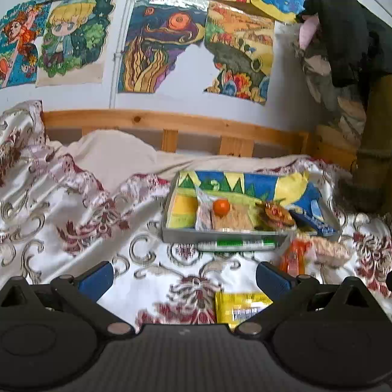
Input: Which sits closer to the camera, the surface at (188,202) or the bedspread at (32,211), in this frame?
Output: the bedspread at (32,211)
Input: Please tell me the depth of the surface at (152,287) as seen from the camera. Give it in centimetres.
Output: ~26.8 centimeters
Input: Which one's nearer, the surface at (118,345) or the surface at (183,274)?
Output: the surface at (118,345)
Input: What's the camera's distance to the surface at (32,183) (centimetres)?
Output: ~38.7 centimeters
Input: Quick one: depth of the surface at (296,141) (centimetres)?
Output: ~76.6 centimeters
